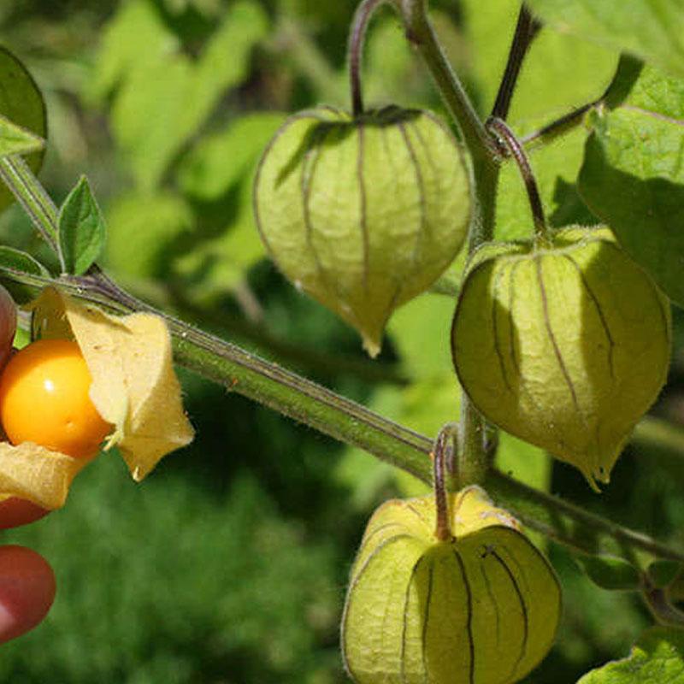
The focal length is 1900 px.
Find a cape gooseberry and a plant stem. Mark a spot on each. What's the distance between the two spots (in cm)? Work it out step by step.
Cape gooseberry: pixel (562, 344), depth ≈ 29.9 cm
Plant stem: pixel (526, 177), depth ≈ 30.6 cm
Difference in the image plane ≈ 2.7 cm
Depth difference = 30.6 − 29.9 = 0.7 cm
Distance = √(difference in the image plane² + depth difference²) = √(2.7² + 0.7²) = 2.8 cm
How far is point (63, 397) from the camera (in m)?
0.31
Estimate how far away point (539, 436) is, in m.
0.31
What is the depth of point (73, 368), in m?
0.32
